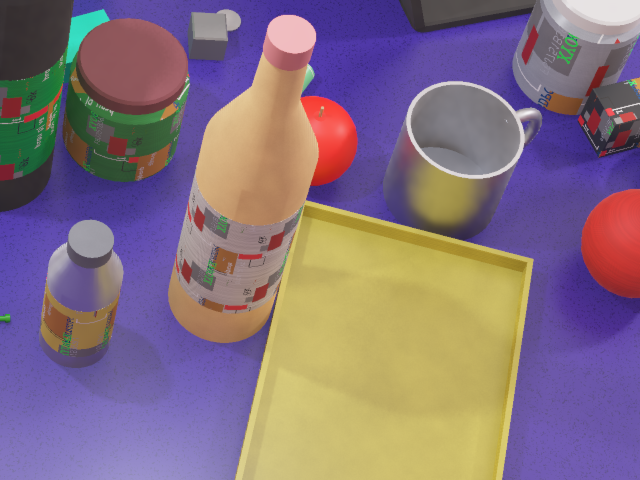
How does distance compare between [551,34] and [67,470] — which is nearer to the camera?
[67,470]

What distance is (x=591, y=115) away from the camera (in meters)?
1.622

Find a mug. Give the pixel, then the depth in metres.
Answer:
(457, 144), 1.593 metres

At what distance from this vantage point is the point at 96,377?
1434 millimetres

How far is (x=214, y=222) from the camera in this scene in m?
1.357

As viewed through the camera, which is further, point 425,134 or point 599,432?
point 425,134

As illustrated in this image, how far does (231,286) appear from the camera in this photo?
140.7cm

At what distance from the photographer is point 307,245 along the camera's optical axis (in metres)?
1.526

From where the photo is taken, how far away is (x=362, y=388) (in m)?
1.465

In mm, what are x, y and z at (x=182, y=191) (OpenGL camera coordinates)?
(-103, 36, -1536)

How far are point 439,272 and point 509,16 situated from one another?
0.882 feet

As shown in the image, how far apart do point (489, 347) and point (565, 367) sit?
59mm

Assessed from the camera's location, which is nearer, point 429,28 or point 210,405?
point 210,405

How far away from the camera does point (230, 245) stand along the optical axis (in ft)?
4.489

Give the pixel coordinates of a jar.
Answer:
[125,100]

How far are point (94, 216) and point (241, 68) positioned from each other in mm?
188

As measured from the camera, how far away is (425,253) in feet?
5.057

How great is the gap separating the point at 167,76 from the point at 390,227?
20.4 centimetres

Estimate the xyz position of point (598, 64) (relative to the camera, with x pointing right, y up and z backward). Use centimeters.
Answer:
(21.5, 13.6, -158.8)
